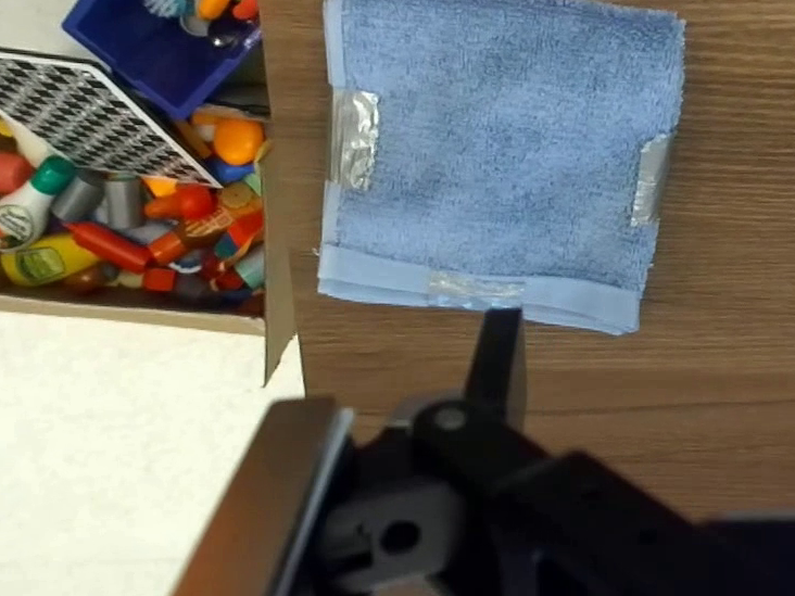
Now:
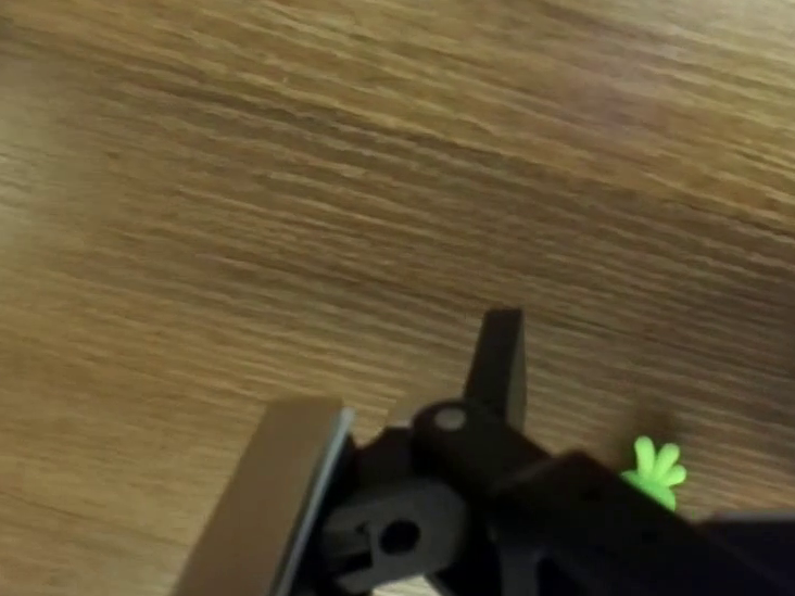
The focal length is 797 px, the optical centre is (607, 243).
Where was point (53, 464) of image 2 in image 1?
[743, 278]
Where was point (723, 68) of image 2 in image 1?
out of view
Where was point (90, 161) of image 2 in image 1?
[753, 131]
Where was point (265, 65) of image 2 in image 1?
out of view
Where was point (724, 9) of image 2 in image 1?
out of view
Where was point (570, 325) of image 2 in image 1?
out of view
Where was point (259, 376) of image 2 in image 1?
out of view
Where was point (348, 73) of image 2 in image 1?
out of view
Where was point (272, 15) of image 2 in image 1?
out of view
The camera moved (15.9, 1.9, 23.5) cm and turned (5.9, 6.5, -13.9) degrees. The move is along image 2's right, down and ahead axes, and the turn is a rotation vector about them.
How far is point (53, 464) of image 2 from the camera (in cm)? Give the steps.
Same point in image 1: (743, 278)
Lens distortion: small
Without the rotation = (743, 278) rotated by (-5.9, -6.5, 13.9) degrees = (631, 380)
Shift in x = 631 − 53 = 578 px
Pixels from centre = 631 − 607 = 24 px
Depth = (focal length × move right − pixels from centre × move ahead) / shift = (797 × 15.9 − 24 × 23.5) / 578 = (12672.3 − 564) / 578 = 12108.3 / 578 = 20.9 cm
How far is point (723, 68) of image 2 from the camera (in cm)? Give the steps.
Same point in image 1: out of view, so can't triangulate
Estimated depth ≈ 19.2 cm
